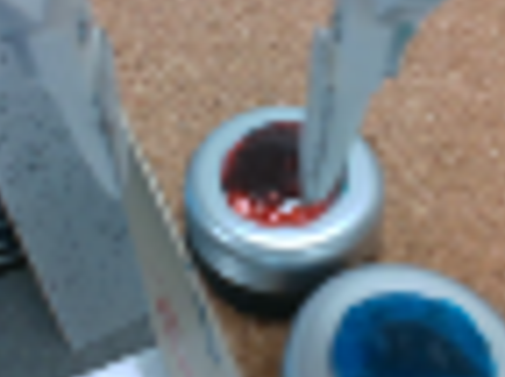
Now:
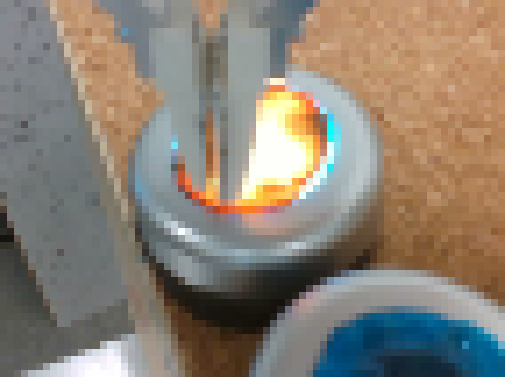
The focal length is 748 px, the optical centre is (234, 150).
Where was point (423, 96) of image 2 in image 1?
[408, 126]
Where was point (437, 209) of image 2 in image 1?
[422, 219]
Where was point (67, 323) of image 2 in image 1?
[81, 344]
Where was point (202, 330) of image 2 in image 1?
[243, 320]
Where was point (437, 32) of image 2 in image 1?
[419, 73]
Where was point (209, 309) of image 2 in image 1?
[249, 302]
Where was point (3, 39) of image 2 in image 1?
[16, 74]
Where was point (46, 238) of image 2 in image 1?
[58, 262]
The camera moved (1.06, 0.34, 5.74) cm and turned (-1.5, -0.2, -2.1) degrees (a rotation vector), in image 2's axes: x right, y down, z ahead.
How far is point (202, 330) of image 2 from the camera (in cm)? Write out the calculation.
In image 1: (243, 320)
Lens distortion: small
Corrected for the turn = (243, 320) rotated by (1.5, 0.2, 2.1) degrees = (240, 300)
Disparity in x = 240 − 202 = 38 px
Pixels from centre = 240 − 234 = 6 px
Depth = (focal length × move right − pixels from centre × move ahead) / disparity = (748 × 1.06 − 6 × 5.74) / 38 = (792.88 − 34.44) / 38 = 758.44 / 38 = 20.0 cm
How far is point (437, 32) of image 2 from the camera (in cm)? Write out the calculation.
In image 1: (419, 73)
Lens distortion: small
Corrected for the turn = (419, 73) rotated by (1.5, 0.2, 2.1) degrees = (425, 60)
Disparity in y = 60 − 32 = 28 px
Pixels from centre = 60 − 150 = -90 px
Depth = (focal length × move down − pixels from centre × move ahead) / disparity = (748 × 0.34 − (-90) × 5.74) / 28 = (254.32 − (-516.6)) / 28 = 770.92 / 28 = 27.5 cm
